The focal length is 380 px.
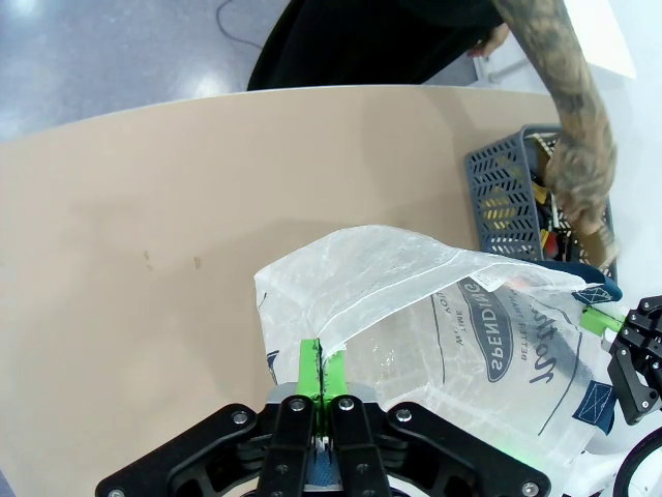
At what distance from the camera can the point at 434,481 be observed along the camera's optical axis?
8.9 cm

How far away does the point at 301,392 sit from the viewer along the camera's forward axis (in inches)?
4.60

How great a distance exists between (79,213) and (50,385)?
20.2 cm

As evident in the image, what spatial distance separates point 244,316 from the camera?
0.422 meters

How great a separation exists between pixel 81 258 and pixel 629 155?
159.0cm

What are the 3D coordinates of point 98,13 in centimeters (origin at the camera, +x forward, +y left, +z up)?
(107.9, 89.5, 96.8)

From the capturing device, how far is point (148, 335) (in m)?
0.382

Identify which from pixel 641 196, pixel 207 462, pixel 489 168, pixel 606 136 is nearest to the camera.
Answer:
pixel 207 462

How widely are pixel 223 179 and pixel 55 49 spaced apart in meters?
1.314

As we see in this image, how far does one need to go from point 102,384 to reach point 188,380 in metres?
0.103

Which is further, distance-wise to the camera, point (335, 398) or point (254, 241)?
point (254, 241)

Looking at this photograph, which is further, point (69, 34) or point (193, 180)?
point (69, 34)

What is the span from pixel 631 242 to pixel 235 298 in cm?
144.7

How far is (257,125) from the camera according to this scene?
16.75 inches

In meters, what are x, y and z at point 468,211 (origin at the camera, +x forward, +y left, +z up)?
(0.537, -0.220, 0.068)

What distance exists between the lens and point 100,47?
109.2 centimetres

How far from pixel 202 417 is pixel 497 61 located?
186.1cm

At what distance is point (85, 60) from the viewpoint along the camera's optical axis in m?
1.073

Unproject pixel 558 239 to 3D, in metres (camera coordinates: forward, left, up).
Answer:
(0.507, -0.367, 0.026)

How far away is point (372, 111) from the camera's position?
1.570 feet

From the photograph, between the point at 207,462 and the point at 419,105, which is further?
the point at 419,105

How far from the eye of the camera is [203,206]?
1.332ft

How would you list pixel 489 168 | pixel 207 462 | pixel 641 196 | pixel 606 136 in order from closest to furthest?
pixel 207 462, pixel 606 136, pixel 489 168, pixel 641 196
